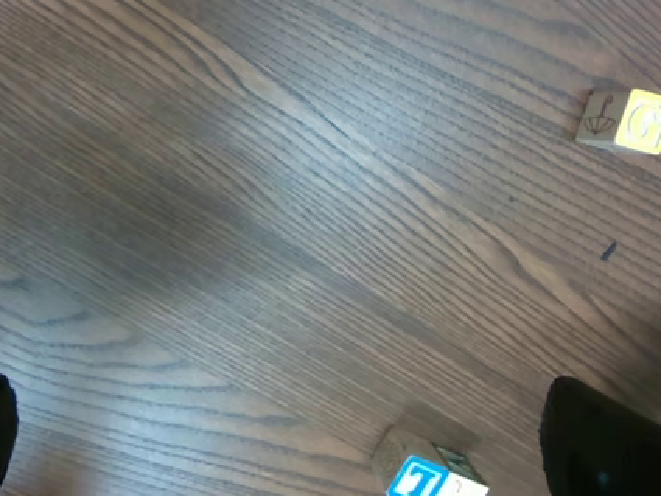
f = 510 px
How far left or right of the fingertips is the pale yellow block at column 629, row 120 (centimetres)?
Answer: 19.0 cm to the right
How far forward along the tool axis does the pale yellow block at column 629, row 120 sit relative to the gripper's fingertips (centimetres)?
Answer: Approximately 19.4 cm
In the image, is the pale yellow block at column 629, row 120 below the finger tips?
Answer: No
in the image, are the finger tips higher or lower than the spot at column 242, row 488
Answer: Higher
